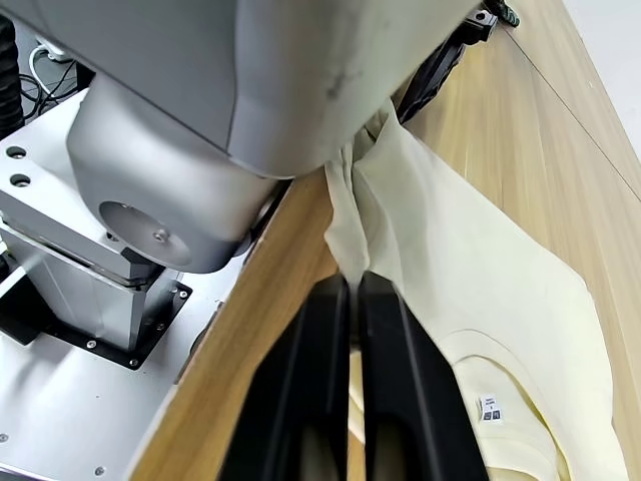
What distance separates the spot at pixel (103, 350) from the camera? Use cm.

Approx. 70.7 centimetres.

From this vantage point, how far off is the spot at pixel (212, 425)? Use cm.

Approx. 11.1 centimetres.

Give the depth of the spot at pixel (297, 73) relative to the camera. Use cm.

Approx. 6.4 centimetres.

please estimate depth for the spot at pixel (322, 26)
Use cm.

Approx. 5.7 centimetres.

